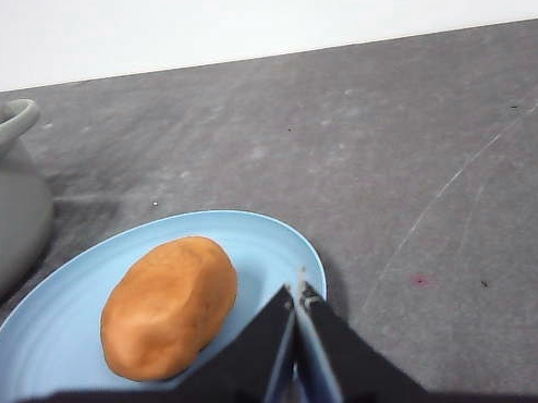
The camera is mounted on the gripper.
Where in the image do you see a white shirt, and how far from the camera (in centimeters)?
No white shirt visible
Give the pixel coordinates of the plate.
(x=38, y=334)
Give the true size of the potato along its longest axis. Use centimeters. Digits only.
8.6
